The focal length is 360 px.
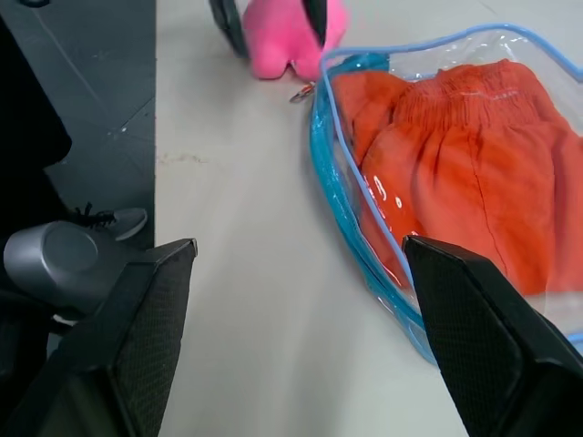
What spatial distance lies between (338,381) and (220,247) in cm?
10.7

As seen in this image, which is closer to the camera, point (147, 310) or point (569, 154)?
point (147, 310)

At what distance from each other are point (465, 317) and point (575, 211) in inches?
8.01

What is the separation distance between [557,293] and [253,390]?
17.7 cm

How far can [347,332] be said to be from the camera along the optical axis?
7.77 inches

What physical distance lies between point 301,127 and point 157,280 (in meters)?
0.241

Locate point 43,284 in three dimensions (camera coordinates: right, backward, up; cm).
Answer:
(-22.7, -33.4, -6.1)

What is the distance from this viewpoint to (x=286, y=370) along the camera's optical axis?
18.6 cm

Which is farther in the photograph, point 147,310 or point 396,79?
point 396,79

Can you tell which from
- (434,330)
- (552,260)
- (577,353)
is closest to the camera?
(577,353)

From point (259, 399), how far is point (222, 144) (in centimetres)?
18.9

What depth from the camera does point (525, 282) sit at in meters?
0.200

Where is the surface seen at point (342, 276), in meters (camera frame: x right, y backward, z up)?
(0.034, -0.216, -0.035)

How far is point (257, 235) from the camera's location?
0.775 feet

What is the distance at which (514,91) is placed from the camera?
0.277 m

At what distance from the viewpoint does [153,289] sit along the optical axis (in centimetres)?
6.9

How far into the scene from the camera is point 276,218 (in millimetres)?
243

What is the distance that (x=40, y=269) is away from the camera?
331 mm

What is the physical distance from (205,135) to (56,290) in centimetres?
21.0

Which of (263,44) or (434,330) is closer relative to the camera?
(434,330)

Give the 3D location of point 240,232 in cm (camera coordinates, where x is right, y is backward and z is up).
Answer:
(-3.0, -23.9, -0.9)

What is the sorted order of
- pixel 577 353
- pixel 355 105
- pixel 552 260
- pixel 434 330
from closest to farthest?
pixel 577 353
pixel 434 330
pixel 552 260
pixel 355 105

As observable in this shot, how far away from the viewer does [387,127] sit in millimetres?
257
